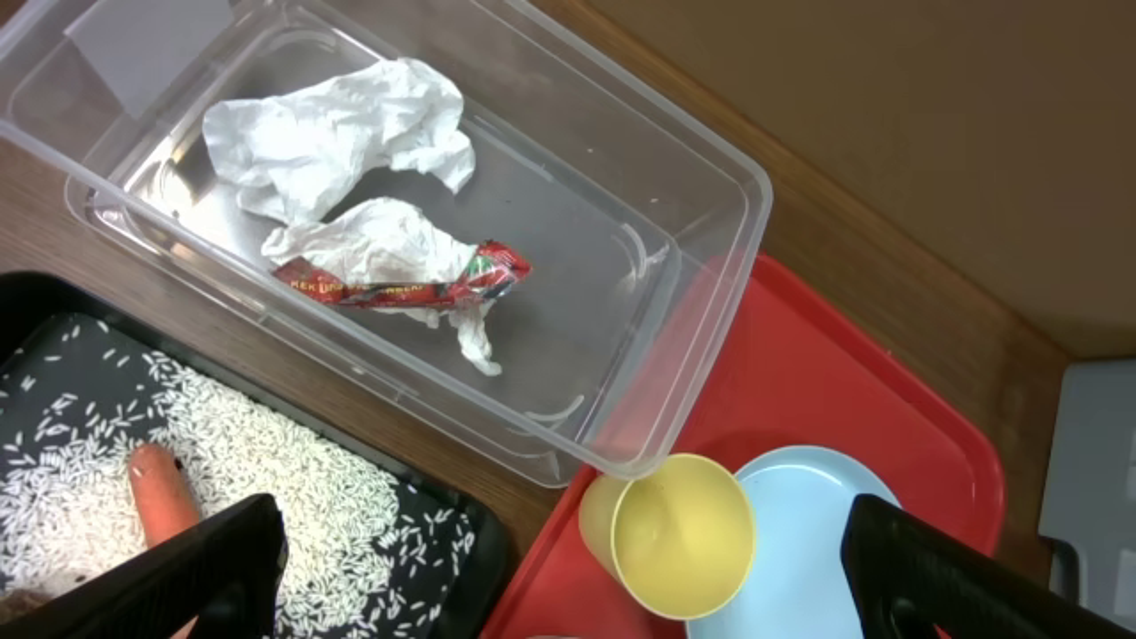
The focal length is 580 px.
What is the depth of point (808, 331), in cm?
42.7
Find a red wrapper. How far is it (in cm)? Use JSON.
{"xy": [499, 267], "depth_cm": 30.3}
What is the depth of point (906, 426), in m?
0.436
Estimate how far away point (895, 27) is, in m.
0.348
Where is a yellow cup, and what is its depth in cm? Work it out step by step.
Location: (668, 526)
Opposite edges: (621, 581), (729, 473)
Apparent size = sqrt((729 - 621)^2 + (581 - 473)^2) = 153 px
Actual size: about 7.8 cm
Depth = focal length * actual size / apparent size = 580 * 7.8 / 153 = 29.6 cm
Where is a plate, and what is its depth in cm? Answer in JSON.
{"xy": [803, 481], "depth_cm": 39.5}
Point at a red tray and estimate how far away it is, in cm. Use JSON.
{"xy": [806, 387], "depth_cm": 41.6}
